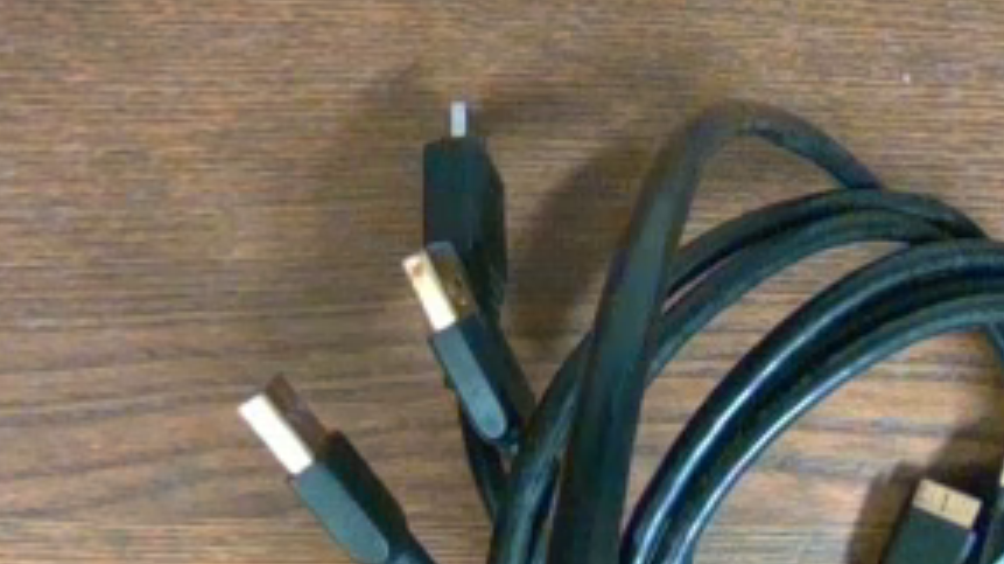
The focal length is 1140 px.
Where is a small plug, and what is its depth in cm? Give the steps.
Pixel: (470, 341)
Edges: (421, 250), (515, 438)
Span in pixels = sqrt((515 - 421)**2 + (438 - 250)**2) = 210 px
Actual span ~ 3.5 cm
Depth = focal length * actual span / span in pixels = 1140 * 3.5 / 210 = 19.0 cm
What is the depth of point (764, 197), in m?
0.23
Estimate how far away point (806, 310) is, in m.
0.20
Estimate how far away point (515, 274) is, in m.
0.22
